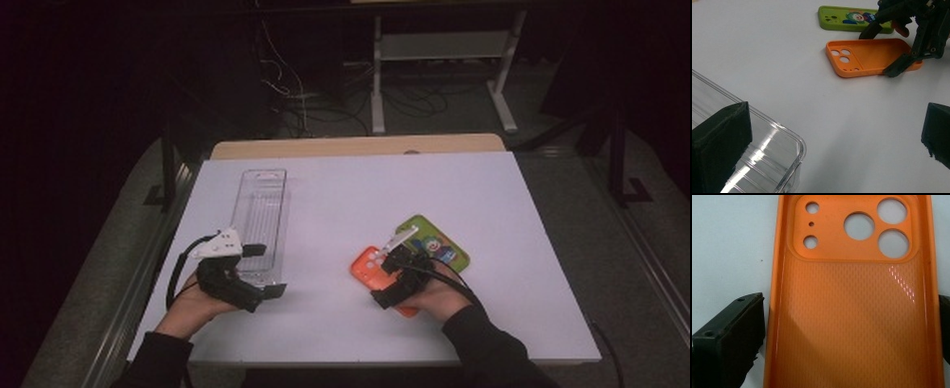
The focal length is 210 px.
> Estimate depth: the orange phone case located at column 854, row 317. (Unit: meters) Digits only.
0.088
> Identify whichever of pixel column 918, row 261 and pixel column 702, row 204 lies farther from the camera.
pixel column 702, row 204
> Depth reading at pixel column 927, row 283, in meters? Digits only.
0.086
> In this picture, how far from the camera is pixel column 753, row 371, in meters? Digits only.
0.090
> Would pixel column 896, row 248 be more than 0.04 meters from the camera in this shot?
yes
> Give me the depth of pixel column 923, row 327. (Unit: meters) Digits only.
0.085
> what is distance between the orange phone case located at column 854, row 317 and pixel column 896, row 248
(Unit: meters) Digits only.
0.039
